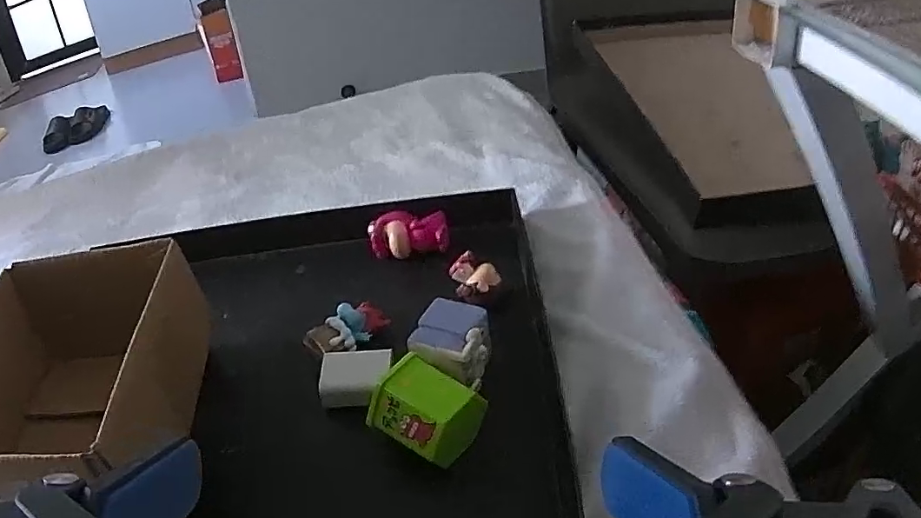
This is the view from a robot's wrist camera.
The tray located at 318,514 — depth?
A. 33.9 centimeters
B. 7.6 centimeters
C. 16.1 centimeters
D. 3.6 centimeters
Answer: A.
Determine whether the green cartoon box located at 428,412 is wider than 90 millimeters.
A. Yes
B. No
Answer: B.
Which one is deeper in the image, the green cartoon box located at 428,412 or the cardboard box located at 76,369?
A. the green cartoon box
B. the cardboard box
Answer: B.
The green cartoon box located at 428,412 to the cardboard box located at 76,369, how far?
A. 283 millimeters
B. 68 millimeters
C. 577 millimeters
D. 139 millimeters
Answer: A.
